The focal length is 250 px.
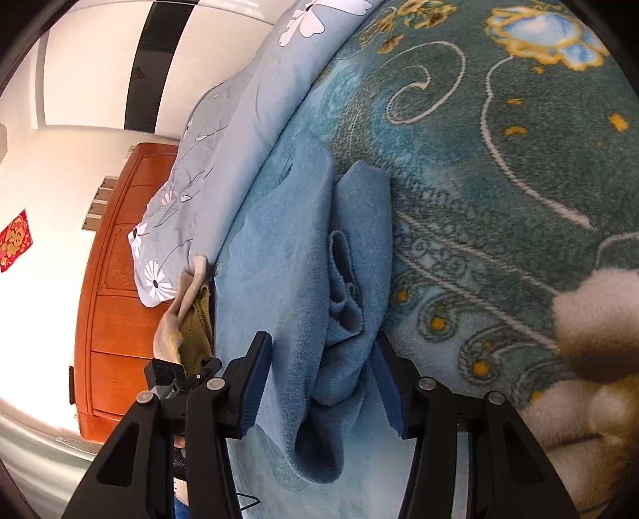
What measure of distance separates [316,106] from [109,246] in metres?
1.23

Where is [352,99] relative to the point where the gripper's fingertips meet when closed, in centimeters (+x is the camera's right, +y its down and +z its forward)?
(2.9, -19.5, 4.9)

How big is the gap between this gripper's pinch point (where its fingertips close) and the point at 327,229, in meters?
0.06

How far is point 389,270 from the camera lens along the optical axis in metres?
0.12

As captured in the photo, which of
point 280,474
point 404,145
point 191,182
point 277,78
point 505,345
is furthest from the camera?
point 191,182

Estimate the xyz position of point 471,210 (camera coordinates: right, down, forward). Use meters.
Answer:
(0.067, -0.028, 0.089)

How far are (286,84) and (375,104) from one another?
0.582ft

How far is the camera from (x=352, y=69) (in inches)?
7.23

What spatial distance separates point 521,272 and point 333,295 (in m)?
0.09

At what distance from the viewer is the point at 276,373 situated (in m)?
0.12

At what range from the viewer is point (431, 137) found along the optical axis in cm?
10.9

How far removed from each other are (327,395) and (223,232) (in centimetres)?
50.4

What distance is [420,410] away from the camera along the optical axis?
6.9 cm

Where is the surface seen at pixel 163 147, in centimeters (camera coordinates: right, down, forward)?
(-102.9, -84.2, 122.0)

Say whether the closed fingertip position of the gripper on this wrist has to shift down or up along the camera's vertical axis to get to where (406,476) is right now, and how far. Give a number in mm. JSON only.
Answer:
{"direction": "down", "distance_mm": 66}

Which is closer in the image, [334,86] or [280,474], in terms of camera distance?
[280,474]

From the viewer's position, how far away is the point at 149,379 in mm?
303

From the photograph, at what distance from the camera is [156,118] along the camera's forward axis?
4.079ft

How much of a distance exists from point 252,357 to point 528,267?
11.7cm

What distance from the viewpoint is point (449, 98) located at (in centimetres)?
9.6

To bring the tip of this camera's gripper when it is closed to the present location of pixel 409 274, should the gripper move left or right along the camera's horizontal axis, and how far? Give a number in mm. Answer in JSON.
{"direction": "right", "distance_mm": 44}

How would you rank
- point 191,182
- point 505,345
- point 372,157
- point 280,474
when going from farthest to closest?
point 191,182 → point 280,474 → point 372,157 → point 505,345

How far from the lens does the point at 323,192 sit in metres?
0.14

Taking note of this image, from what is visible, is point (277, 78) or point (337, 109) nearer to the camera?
point (337, 109)

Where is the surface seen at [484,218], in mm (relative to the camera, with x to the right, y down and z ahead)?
(69, -23, 83)

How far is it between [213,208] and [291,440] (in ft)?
1.70

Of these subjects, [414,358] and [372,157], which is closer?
[414,358]
